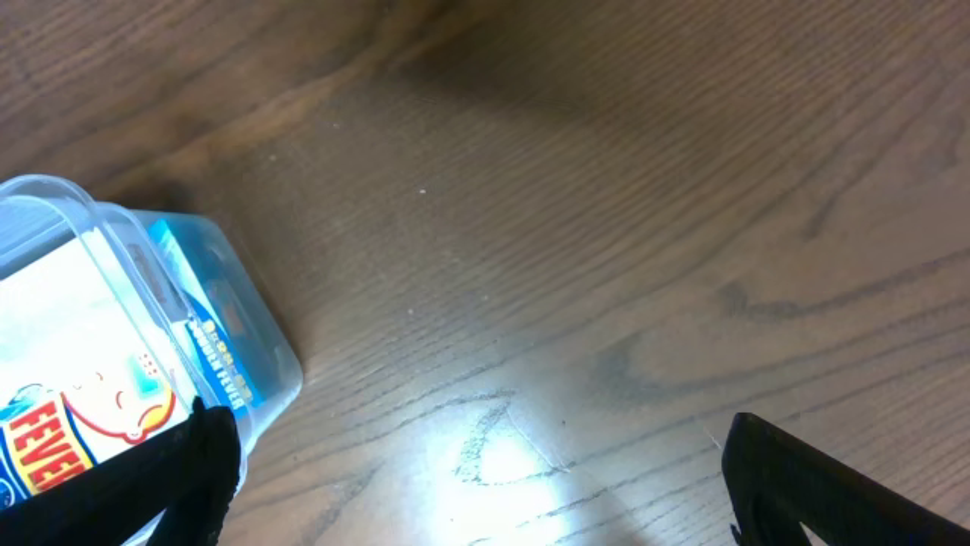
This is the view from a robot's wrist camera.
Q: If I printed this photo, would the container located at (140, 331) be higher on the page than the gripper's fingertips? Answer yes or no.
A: Yes
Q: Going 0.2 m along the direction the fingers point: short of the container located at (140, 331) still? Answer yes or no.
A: No
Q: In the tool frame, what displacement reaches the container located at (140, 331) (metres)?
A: 0.137 m left, 0.032 m down, 0.095 m forward
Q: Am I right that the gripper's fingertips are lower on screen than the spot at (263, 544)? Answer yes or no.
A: No
